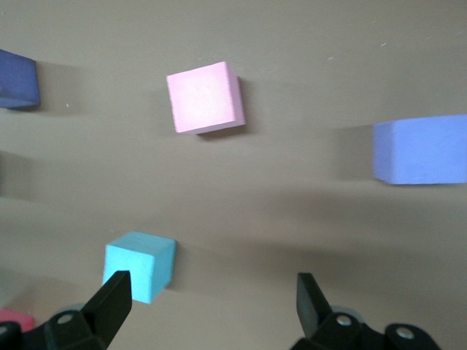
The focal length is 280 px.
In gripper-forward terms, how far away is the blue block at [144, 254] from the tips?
15.3 cm

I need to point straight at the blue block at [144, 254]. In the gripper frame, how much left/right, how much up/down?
left: 9.1 cm, then down: 4.8 cm

